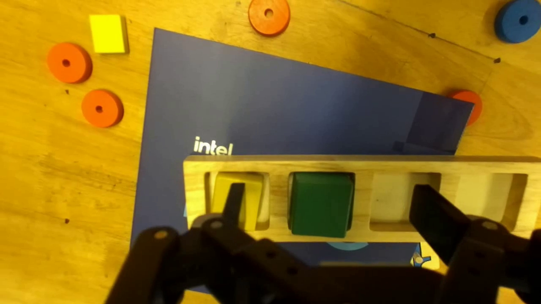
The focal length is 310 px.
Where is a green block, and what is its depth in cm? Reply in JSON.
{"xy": [321, 205], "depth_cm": 17.6}
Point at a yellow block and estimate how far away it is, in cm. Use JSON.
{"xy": [255, 190], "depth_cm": 18.2}
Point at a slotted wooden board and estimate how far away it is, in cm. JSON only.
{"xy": [279, 199], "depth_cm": 18.9}
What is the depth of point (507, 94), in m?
0.301
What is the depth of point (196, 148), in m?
0.193
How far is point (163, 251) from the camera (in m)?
0.098
